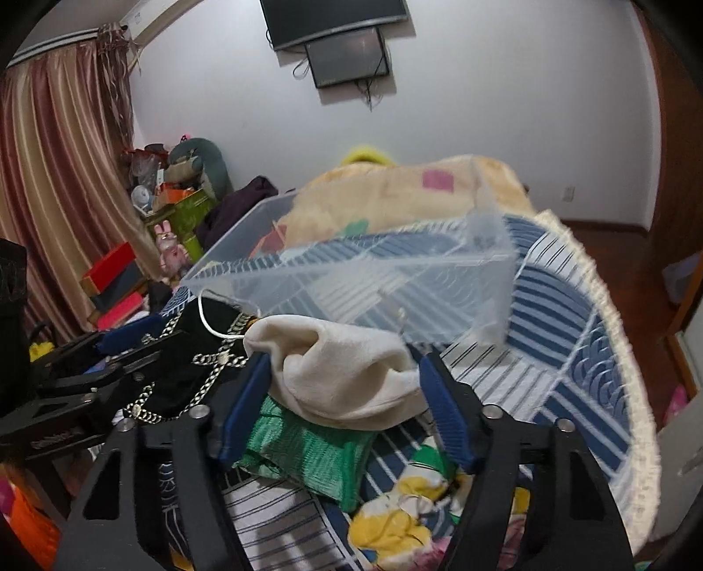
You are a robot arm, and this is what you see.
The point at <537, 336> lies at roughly 141 millimetres from the camera.
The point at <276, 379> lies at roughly 110 millimetres from the camera.
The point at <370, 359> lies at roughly 104 millimetres from the camera.
